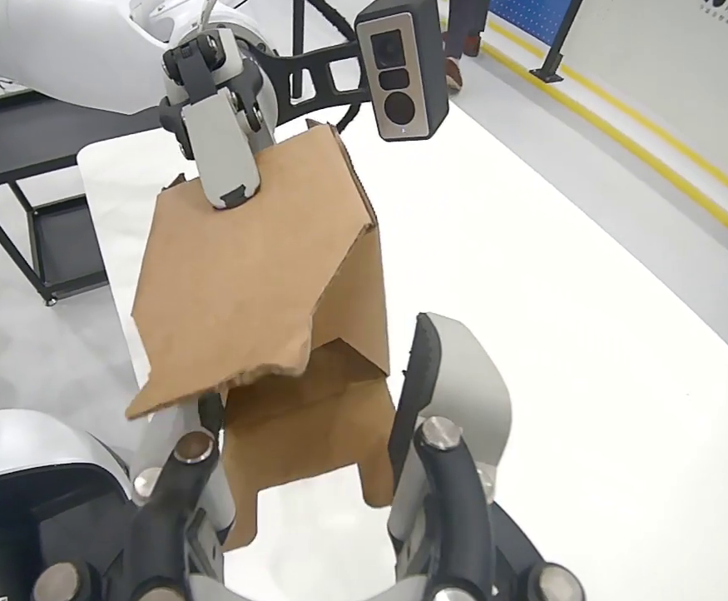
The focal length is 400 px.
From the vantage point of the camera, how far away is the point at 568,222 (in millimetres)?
568

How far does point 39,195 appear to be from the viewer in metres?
1.206

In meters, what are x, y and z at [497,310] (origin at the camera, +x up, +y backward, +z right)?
(-0.017, -0.453, 0.139)

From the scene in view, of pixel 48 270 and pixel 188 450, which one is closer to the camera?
pixel 188 450

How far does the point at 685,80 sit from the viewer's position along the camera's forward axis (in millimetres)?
1785

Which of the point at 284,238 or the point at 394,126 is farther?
the point at 394,126

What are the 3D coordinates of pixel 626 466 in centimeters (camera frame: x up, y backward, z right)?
(-15.0, -36.8, 23.2)

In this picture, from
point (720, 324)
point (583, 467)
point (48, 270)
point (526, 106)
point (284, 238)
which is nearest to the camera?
point (284, 238)

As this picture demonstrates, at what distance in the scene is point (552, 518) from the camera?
0.329 metres

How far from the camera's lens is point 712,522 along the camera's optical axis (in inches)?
13.77

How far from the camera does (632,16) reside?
1849mm

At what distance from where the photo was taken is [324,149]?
0.158 m

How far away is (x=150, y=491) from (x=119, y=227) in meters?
0.457

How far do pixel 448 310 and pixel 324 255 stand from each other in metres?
0.347

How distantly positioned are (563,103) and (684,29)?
542 mm

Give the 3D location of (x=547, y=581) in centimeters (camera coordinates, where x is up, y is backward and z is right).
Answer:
(-4.7, -6.6, 3.0)

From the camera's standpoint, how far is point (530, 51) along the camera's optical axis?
2291 mm

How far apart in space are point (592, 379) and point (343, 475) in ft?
0.893

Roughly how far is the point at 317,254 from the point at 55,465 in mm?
585

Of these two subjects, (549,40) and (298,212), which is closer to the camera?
(298,212)

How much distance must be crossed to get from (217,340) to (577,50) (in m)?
2.568

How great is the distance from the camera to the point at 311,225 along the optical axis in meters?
0.123

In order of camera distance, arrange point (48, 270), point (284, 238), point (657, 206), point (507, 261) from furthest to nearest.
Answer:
point (657, 206) → point (48, 270) → point (507, 261) → point (284, 238)
